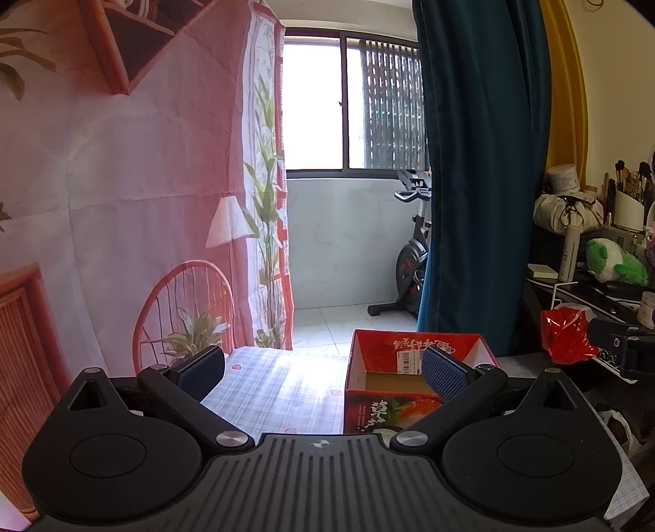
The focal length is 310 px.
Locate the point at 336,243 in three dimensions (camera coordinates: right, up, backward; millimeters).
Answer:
(105, 252, -2381)

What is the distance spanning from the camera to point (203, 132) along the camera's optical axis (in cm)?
61.7

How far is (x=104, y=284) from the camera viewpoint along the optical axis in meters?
0.390

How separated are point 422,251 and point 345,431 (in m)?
1.613

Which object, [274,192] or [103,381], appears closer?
[103,381]

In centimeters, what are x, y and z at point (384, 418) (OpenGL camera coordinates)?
(10.9, -25.4, -49.6)

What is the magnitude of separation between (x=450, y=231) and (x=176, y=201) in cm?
64.1

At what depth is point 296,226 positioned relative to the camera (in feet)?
7.554

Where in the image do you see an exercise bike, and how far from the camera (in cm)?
[411, 254], 205.4 cm

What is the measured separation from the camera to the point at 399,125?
2.328 m

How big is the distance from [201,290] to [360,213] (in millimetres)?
1832

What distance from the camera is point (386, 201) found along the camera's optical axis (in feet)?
7.672

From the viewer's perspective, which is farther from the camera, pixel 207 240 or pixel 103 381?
pixel 207 240

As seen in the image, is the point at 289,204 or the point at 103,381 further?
the point at 289,204

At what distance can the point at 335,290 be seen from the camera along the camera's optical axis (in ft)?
8.118

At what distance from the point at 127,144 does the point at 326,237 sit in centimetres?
199.1

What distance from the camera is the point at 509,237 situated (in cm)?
66.1

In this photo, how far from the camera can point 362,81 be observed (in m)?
2.154
